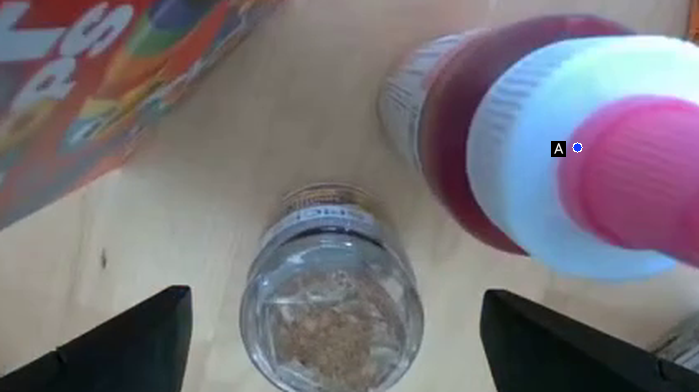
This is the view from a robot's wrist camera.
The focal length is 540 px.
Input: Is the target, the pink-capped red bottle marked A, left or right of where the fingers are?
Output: right
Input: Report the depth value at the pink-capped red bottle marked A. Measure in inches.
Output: 2.2 inches
